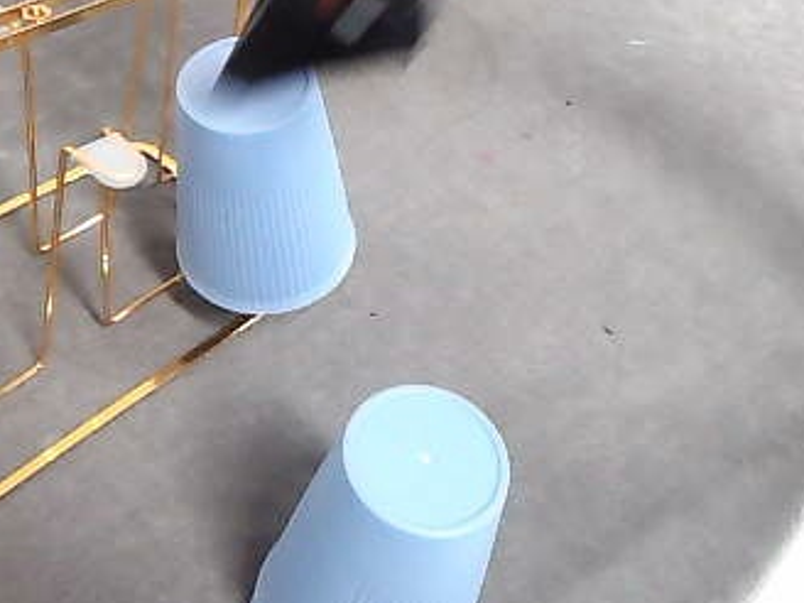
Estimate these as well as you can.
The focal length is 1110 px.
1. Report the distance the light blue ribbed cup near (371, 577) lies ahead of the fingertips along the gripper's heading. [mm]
188 mm.
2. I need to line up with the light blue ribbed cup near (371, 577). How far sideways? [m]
0.013 m to the left.
